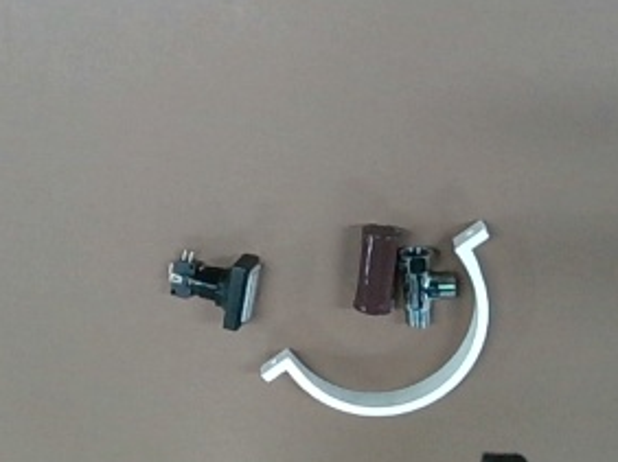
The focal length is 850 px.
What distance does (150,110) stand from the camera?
0.61 m

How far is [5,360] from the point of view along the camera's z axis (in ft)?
2.18

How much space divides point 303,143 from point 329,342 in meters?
0.15

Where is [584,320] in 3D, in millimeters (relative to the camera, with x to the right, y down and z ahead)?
(204, 66, 641)

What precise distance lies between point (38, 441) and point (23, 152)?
23.6cm

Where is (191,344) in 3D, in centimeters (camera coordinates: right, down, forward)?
(-9.1, 8.7, 65.7)

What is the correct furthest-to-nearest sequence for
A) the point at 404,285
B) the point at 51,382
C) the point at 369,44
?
the point at 51,382 → the point at 404,285 → the point at 369,44

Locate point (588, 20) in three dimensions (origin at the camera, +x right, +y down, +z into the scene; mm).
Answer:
(191, -145, 580)

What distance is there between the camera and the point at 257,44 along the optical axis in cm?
59.1

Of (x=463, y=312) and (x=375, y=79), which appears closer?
(x=375, y=79)

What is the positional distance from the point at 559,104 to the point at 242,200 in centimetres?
23.6

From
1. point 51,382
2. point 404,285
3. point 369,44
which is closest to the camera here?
point 369,44

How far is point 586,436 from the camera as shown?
0.67 m

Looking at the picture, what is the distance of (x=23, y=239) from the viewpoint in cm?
63.7

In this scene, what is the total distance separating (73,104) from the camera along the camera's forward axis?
0.61 m

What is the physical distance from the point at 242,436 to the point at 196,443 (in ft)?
0.12

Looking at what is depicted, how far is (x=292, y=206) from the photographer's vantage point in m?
0.62

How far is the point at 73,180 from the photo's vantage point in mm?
623

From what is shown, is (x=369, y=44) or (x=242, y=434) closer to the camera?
(x=369, y=44)

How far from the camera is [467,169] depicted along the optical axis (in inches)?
24.08

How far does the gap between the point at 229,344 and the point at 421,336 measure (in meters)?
0.15

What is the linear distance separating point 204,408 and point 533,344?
25.7 cm

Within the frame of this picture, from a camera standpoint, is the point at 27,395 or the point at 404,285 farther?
the point at 27,395
